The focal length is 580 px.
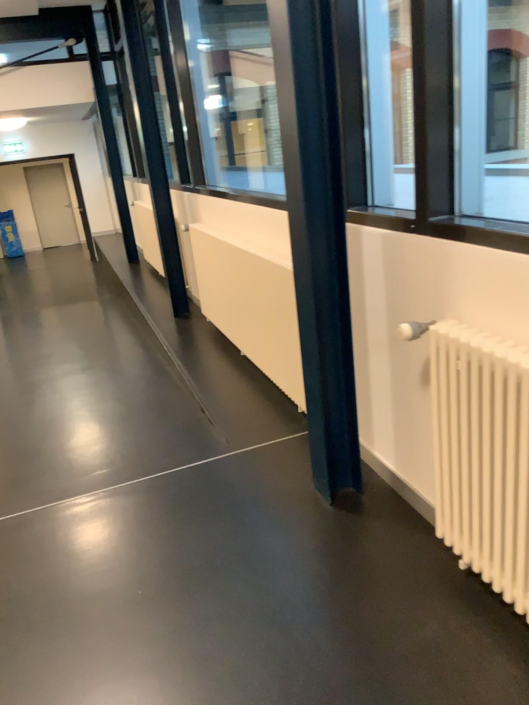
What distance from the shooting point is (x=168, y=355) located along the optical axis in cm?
447

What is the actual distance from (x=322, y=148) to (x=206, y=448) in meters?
1.60

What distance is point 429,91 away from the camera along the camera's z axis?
1.76 meters

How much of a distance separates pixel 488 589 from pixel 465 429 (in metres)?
0.55

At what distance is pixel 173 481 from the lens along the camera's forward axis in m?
2.65

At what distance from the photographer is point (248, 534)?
2223 mm

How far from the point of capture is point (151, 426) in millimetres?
3285

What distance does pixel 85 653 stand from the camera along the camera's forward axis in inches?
69.8

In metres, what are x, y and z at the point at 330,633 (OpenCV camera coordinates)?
(0.20, 0.86, 1.74)

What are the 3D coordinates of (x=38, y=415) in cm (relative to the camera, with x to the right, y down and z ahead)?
(-142, 45, 369)

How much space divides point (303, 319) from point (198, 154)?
9.99ft

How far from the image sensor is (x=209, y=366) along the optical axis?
157 inches

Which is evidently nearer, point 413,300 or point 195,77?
point 413,300

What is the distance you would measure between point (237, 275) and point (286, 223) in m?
1.37

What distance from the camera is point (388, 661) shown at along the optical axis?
5.33 ft

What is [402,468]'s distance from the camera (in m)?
2.31

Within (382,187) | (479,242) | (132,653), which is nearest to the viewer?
(479,242)

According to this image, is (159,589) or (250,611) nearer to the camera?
(250,611)

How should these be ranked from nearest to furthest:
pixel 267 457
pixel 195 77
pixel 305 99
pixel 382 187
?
pixel 305 99
pixel 382 187
pixel 267 457
pixel 195 77

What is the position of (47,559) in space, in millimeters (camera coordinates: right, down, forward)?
(-824, 817, 2219)

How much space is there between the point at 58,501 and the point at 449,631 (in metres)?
1.72

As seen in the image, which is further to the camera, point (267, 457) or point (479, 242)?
point (267, 457)

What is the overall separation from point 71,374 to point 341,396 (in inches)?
114
